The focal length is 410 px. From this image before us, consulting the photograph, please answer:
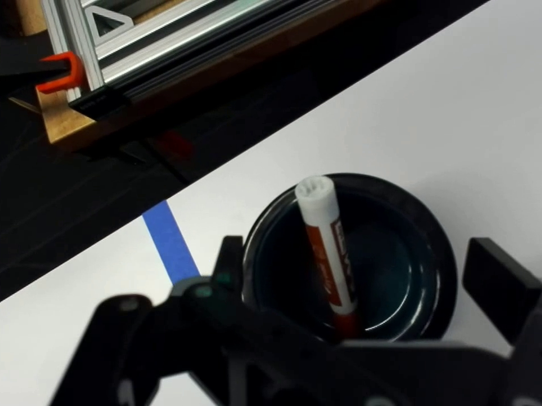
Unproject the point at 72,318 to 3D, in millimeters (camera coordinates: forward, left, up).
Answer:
(338, 161, -94)

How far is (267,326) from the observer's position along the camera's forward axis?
93 millimetres

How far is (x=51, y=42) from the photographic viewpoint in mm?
356

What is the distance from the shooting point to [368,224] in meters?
0.263

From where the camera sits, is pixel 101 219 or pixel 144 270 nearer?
pixel 144 270

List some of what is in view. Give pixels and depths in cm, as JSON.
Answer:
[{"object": "short reddish-brown-and-white marker", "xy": [328, 254], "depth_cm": 20.9}]

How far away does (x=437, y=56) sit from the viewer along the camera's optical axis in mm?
292

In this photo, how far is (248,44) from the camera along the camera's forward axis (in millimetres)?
348

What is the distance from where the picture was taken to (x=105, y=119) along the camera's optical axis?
1.260ft

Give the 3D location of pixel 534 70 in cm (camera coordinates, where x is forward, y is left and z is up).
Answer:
(27.5, -17.5, 8.8)

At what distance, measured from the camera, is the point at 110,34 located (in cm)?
34.3

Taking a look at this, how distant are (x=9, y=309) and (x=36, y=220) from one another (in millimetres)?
1071

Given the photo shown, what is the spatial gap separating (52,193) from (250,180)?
1182mm

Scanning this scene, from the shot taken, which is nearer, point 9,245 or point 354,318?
point 354,318

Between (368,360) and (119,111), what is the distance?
34.7 cm

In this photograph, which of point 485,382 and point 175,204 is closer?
point 485,382

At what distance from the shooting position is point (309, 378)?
3.03 inches
